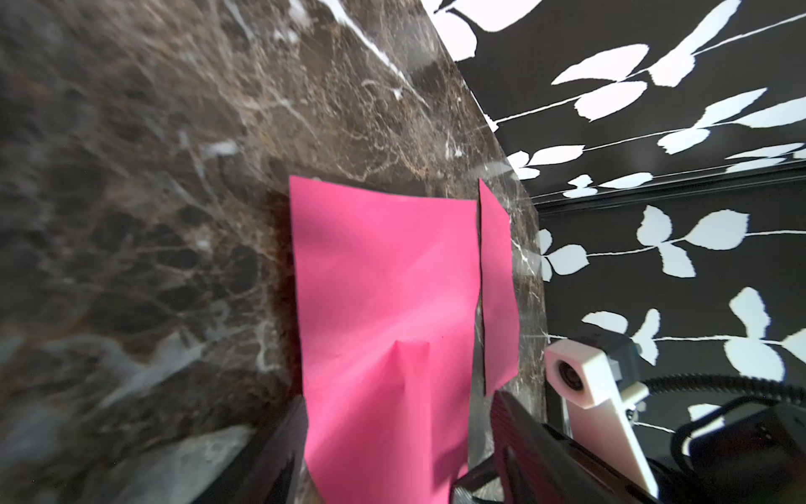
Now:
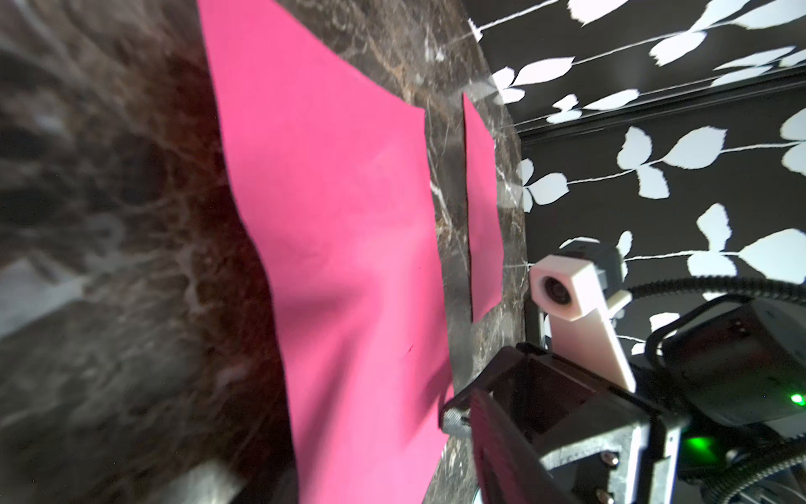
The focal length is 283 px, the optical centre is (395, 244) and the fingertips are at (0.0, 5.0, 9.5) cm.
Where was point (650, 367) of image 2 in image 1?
[679, 469]
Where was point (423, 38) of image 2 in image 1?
[444, 142]
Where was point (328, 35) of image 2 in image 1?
[370, 156]
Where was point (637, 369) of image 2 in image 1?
[664, 470]
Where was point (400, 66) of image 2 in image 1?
[424, 167]
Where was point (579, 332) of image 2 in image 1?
[594, 421]
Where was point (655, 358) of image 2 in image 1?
[683, 459]
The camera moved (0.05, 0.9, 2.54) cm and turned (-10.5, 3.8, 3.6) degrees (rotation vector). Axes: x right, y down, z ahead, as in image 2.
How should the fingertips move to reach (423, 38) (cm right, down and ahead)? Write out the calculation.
Match in image 1: (444, 142)
Lens distortion: small, but non-square pixels can throw off triangulation
Depth ≈ 19.6 cm
Right of the camera ≈ 2.0 cm
Down from the camera ≈ -13.4 cm
Offset = (right, down, depth) − fingertips = (2.0, -13.4, 19.6) − (0.0, 5.0, 9.5) = (2.0, -18.4, 10.1) cm
Between the fingers? no
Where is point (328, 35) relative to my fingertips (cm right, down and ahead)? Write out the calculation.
Match in image 1: (370, 156)
Lens distortion: small
Corrected for the turn = (370, 156) rotated by (10.5, -3.8, -3.6) degrees = (340, 96)
Disparity in y = 96 − 35 = 61 px
Pixels from centre = 96 − 244 = -148 px
Depth = (focal length × move down − pixels from centre × move ahead) ÷ disparity = (283 × 0.9 − (-148) × 2.54) ÷ 61 = (254.7 − (-375.92)) ÷ 61 = 630.62 ÷ 61 = 10.3 cm
Right of the camera ≈ -2.4 cm
Down from the camera ≈ -7.2 cm
Offset = (right, down, depth) − fingertips = (-2.4, -7.2, 10.3) − (0.0, 5.0, 9.5) = (-2.4, -12.2, 0.8) cm
Between the fingers? no
